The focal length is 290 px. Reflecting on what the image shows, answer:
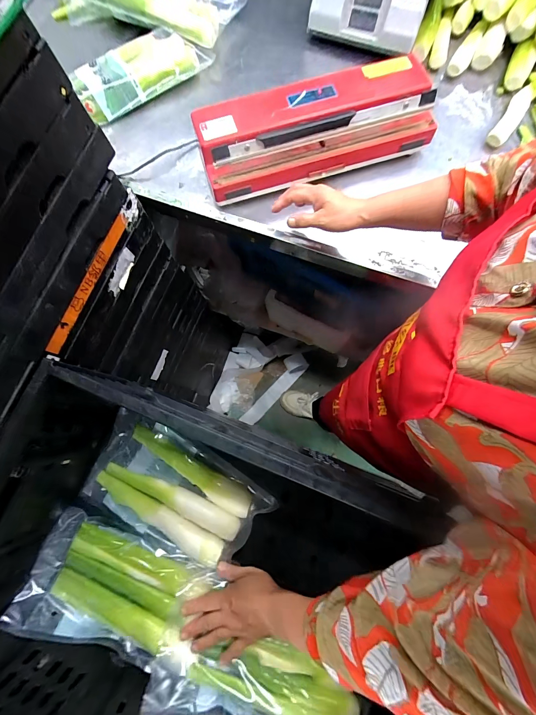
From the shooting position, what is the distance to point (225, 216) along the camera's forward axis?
1.763 ft

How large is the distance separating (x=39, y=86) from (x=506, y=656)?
1.835 feet

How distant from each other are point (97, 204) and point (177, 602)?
58.4cm

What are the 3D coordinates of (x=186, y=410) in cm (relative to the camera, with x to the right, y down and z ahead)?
(-14.6, 9.5, 51.9)

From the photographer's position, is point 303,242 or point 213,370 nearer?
point 303,242

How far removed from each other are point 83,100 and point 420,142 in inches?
26.40

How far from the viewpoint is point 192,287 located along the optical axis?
70.6 cm

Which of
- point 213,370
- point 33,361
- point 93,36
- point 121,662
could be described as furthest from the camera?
point 213,370

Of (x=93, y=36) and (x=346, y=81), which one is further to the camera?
(x=93, y=36)

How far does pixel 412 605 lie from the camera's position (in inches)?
10.42

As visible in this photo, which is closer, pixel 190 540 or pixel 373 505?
pixel 373 505

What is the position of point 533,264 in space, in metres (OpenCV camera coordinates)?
(0.206, -0.072, 0.225)

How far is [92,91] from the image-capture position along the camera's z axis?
1.918ft

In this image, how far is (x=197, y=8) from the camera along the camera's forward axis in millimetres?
646

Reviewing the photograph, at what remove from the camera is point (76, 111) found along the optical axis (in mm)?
303

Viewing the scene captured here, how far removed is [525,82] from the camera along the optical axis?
1.986ft

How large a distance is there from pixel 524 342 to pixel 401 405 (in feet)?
0.39

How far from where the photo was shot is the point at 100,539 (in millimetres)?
482

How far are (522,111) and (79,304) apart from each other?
893mm

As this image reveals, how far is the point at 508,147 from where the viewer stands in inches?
23.03

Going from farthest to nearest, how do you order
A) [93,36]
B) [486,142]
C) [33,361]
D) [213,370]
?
[213,370], [93,36], [486,142], [33,361]

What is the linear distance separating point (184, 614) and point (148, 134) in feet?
2.96

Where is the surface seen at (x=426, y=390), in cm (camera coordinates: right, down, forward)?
(14.1, 2.9, 26.0)
